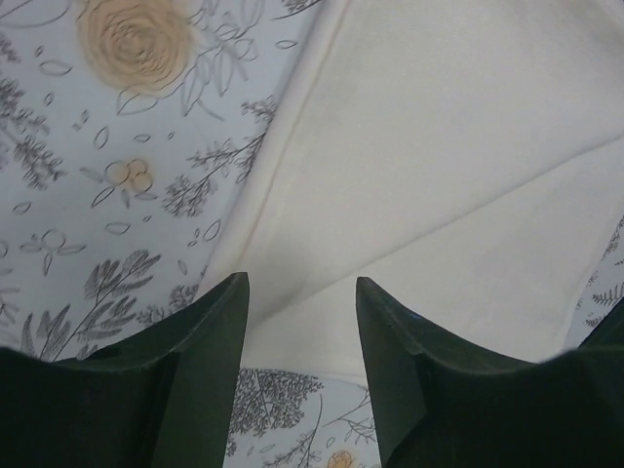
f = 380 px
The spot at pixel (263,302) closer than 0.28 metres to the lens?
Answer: Yep.
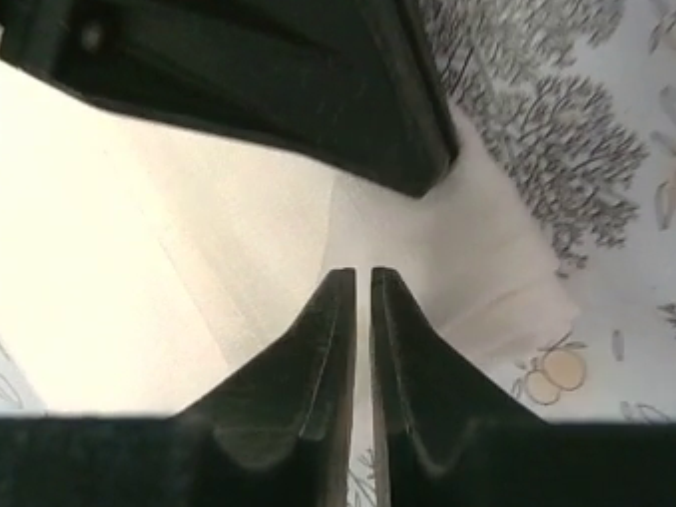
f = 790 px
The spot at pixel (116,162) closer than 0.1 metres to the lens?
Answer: Nope.
